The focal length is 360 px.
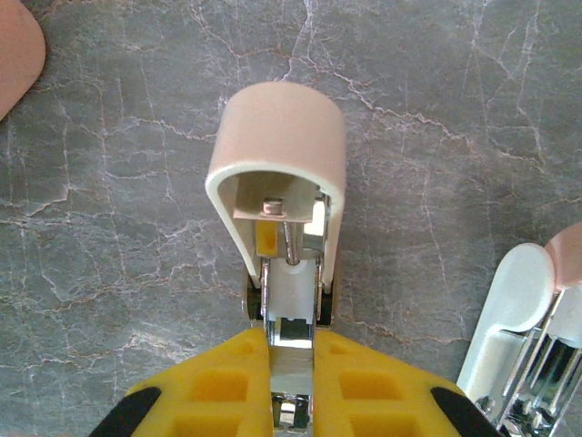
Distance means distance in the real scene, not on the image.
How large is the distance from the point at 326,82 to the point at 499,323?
0.091 m

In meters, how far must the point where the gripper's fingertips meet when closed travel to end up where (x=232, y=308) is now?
0.039

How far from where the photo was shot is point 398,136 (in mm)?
115

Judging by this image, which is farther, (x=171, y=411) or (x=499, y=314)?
(x=499, y=314)

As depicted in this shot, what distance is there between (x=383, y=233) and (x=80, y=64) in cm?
11.8

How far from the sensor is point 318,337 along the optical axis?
0.085 meters

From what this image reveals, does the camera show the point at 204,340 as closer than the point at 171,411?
No

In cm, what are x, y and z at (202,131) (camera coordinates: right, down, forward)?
(-3.1, -2.8, 12.0)

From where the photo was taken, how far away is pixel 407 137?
0.376 ft

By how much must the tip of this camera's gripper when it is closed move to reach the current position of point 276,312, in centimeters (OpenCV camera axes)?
(-0.5, -0.7, 0.9)

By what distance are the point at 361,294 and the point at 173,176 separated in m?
0.076

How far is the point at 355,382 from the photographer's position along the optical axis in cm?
7.1

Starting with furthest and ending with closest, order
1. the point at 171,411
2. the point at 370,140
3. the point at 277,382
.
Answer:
the point at 370,140 > the point at 277,382 > the point at 171,411

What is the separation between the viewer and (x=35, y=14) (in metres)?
0.121

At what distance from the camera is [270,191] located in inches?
2.41

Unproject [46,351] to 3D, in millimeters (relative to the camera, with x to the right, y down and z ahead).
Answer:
(-93, 51, 132)

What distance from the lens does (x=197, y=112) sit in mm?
119

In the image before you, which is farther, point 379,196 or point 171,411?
point 379,196

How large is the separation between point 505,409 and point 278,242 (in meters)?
0.084

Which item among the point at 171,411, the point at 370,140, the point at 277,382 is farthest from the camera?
the point at 370,140

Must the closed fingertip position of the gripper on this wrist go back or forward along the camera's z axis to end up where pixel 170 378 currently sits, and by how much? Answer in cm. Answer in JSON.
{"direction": "back", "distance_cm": 2.7}

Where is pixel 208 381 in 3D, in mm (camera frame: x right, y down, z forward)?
(-17, 33, 70)

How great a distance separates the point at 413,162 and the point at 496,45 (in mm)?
44

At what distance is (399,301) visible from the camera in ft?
0.393

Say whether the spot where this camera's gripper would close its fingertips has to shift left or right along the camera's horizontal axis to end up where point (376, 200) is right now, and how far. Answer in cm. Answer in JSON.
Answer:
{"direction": "right", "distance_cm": 2.7}

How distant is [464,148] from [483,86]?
20mm

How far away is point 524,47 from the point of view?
109 millimetres
